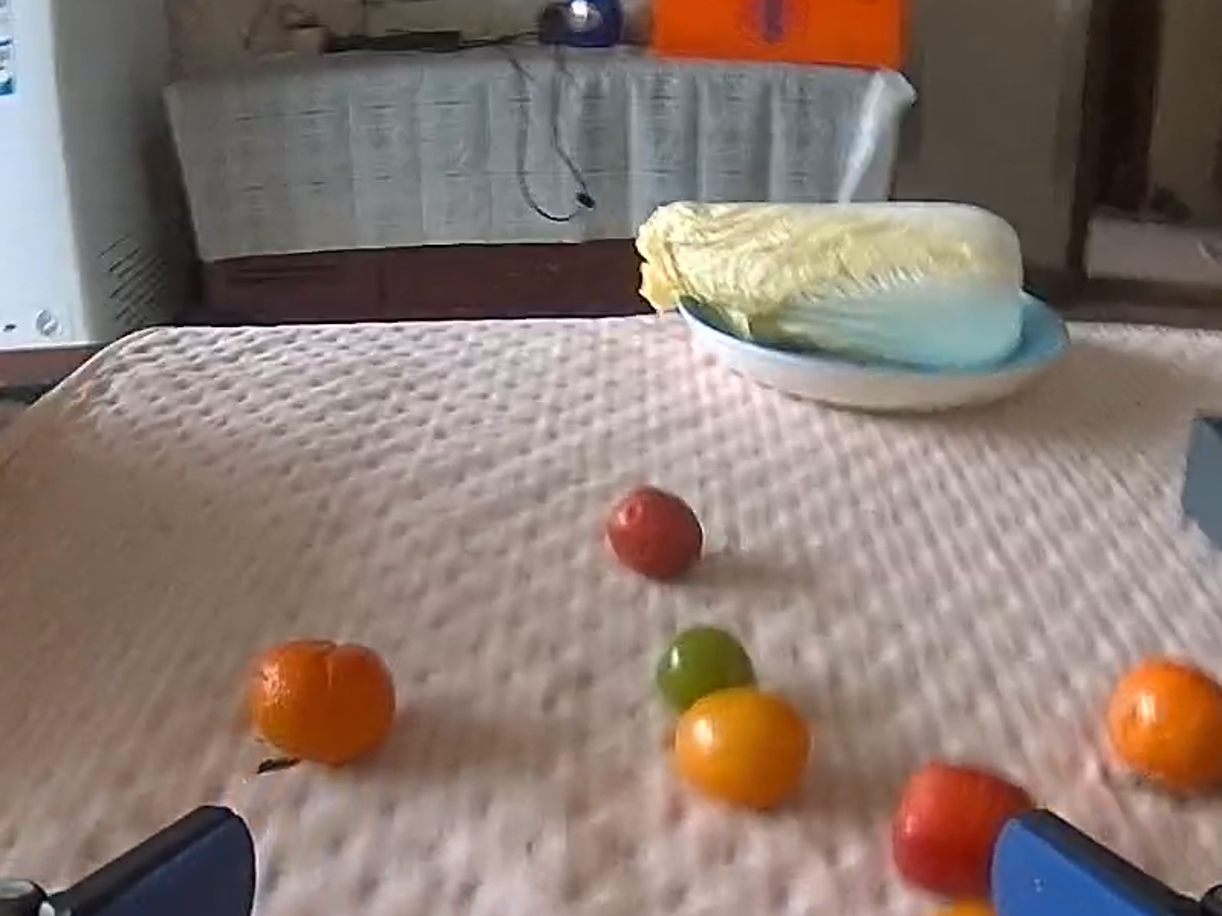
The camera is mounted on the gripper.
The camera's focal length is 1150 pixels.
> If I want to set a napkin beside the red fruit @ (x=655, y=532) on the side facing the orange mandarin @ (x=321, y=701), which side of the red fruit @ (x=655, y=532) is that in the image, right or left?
Left.
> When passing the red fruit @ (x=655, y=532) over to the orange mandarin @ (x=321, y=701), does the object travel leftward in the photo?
Yes.
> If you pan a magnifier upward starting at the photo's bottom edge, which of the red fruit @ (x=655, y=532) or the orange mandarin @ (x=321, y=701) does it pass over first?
The orange mandarin.
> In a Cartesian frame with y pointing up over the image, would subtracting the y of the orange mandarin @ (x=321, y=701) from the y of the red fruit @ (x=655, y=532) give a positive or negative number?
Positive.
